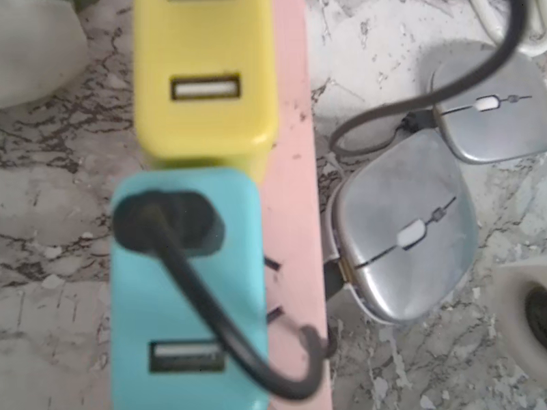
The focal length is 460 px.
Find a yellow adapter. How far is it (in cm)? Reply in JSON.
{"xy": [206, 44], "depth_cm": 7.9}
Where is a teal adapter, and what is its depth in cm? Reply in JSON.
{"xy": [148, 306], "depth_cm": 7.2}
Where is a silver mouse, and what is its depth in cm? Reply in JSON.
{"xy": [411, 199], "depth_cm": 18.1}
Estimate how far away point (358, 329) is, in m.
0.20
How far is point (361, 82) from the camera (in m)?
0.22
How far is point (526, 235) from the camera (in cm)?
27.1
